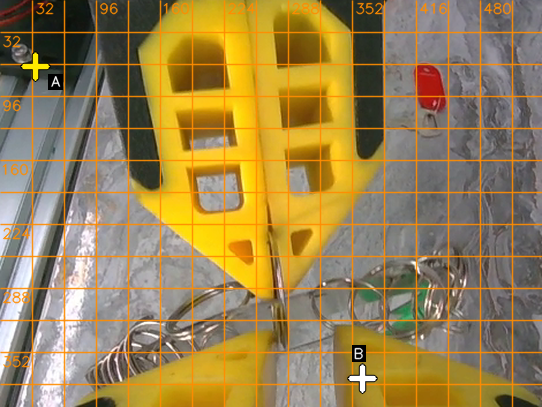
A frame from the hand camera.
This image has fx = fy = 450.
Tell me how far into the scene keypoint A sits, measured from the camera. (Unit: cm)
It's about 30.5 centimetres away.
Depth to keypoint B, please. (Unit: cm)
Estimated at 6.9 centimetres.
